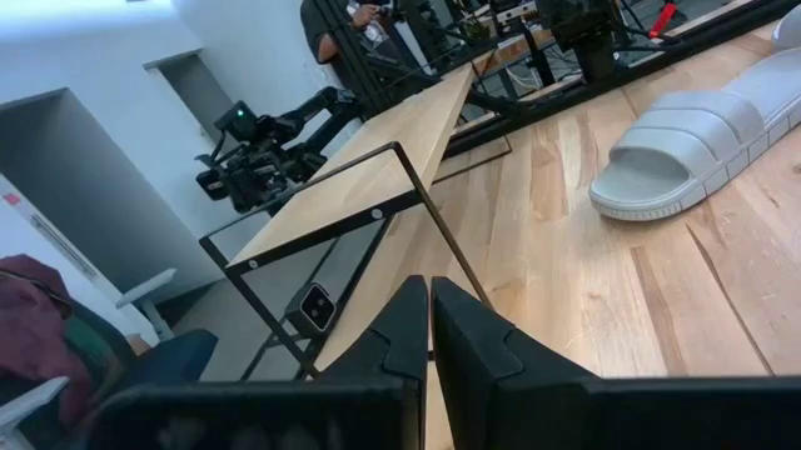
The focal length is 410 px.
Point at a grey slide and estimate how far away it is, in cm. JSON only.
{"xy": [702, 133], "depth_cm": 32.6}
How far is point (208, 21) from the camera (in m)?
4.079
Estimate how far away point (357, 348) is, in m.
0.067
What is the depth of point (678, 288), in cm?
27.9
